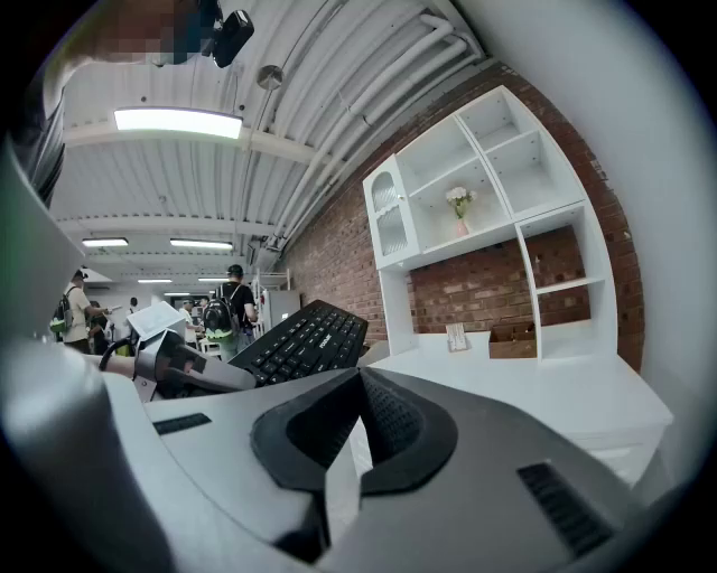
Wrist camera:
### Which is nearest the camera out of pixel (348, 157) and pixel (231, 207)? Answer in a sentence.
The closer one is pixel (348, 157).

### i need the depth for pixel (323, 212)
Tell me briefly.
About 7.5 feet from the camera.

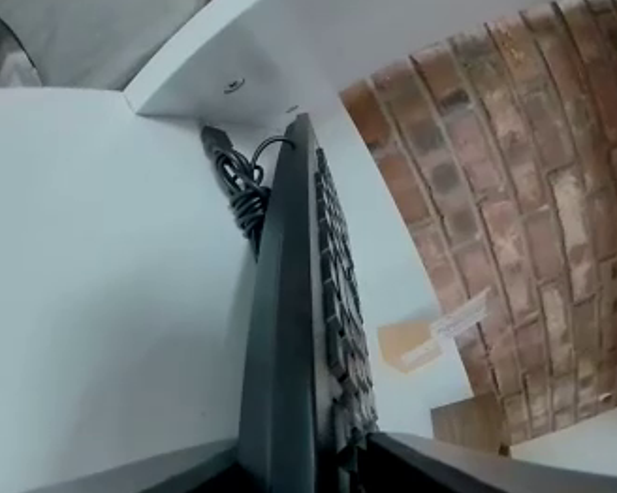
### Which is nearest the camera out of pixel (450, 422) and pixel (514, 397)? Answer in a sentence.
The closer one is pixel (450, 422).

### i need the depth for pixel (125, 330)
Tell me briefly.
About 0.3 feet from the camera.

